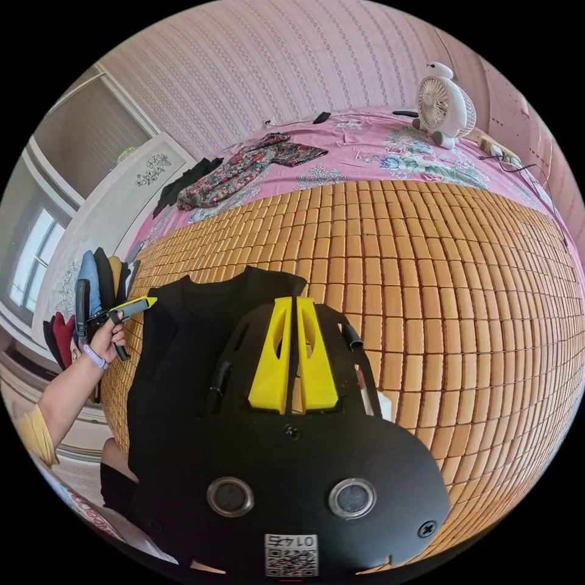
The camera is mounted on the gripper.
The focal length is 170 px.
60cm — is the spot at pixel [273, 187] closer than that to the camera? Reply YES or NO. YES
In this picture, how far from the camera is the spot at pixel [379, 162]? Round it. 27cm
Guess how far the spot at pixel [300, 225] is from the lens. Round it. 26cm
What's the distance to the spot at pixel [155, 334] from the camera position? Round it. 29cm
